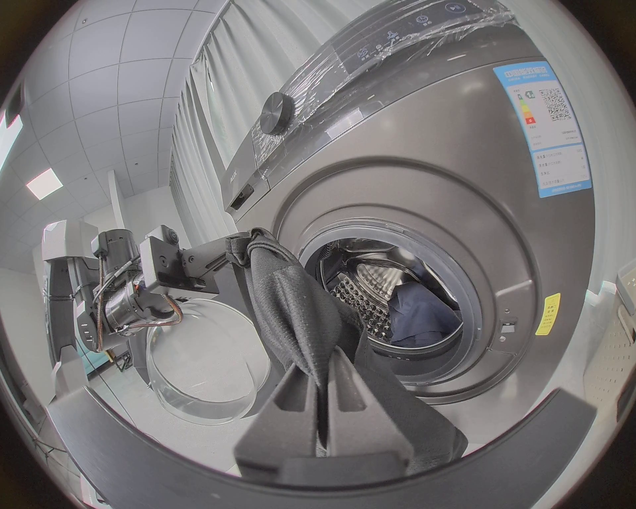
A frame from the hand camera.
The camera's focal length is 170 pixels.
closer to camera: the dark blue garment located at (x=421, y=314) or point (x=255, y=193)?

The nearer one is point (x=255, y=193).

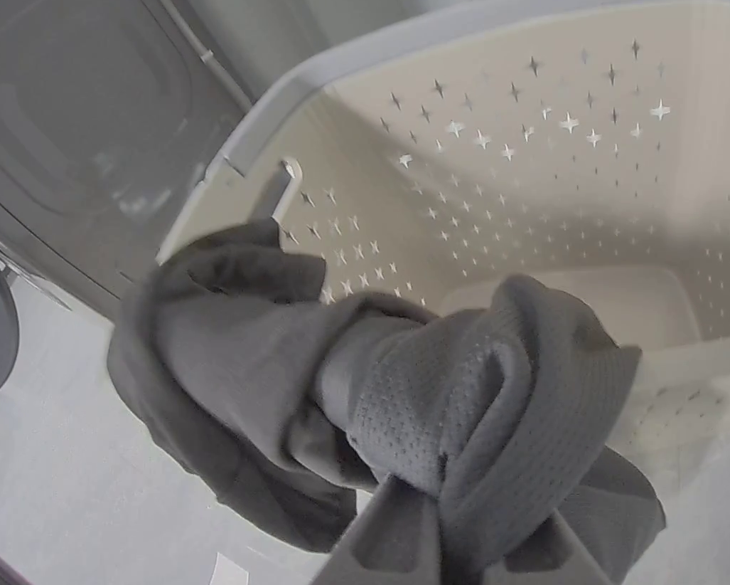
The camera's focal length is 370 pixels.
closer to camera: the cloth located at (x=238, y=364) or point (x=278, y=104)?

The nearer one is the cloth located at (x=238, y=364).

